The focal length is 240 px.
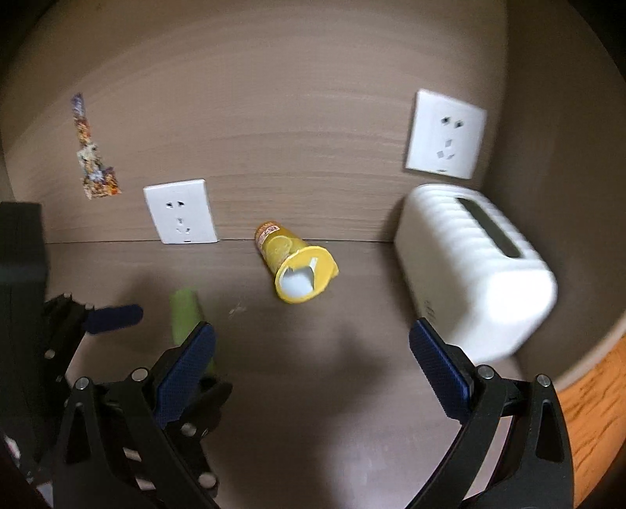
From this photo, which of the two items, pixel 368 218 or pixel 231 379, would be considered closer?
pixel 231 379

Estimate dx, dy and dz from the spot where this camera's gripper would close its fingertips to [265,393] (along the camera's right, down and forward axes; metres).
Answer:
(-0.036, 0.065, 0.027)

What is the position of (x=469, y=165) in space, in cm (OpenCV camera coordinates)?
(17.6, -10.2, 21.2)

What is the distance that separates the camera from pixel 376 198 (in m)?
0.25

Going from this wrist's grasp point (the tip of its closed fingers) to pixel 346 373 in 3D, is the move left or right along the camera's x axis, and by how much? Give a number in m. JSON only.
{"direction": "right", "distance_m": 0.026}

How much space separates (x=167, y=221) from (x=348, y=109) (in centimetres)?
24.4

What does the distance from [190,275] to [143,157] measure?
155mm

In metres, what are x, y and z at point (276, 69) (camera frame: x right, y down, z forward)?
(-0.032, -0.169, 0.165)

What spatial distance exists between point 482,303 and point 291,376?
14.6 cm

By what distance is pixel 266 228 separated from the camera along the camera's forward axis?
250mm

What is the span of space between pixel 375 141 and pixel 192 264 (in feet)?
0.79

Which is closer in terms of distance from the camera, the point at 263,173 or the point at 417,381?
the point at 417,381

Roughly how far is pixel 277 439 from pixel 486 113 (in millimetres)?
355

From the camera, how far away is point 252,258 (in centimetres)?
26.7

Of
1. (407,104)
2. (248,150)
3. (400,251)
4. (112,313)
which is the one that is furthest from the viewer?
(400,251)

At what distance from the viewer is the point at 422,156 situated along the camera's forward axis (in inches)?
8.38

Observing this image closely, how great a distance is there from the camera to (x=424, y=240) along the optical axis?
0.642ft

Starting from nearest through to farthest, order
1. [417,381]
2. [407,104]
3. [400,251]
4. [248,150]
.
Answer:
[417,381]
[407,104]
[248,150]
[400,251]

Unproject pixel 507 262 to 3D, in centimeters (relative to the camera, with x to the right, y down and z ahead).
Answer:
(13.6, 0.4, 12.6)

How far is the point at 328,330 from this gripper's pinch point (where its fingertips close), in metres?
0.08

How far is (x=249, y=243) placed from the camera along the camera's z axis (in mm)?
288

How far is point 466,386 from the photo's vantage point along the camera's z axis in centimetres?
6.1

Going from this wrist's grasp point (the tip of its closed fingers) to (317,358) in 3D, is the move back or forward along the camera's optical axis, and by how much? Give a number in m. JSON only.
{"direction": "forward", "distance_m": 0.051}

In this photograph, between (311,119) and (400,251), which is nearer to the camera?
(311,119)

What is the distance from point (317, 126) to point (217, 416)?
0.793ft

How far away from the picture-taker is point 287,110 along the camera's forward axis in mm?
193

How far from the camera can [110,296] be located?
8.32 inches
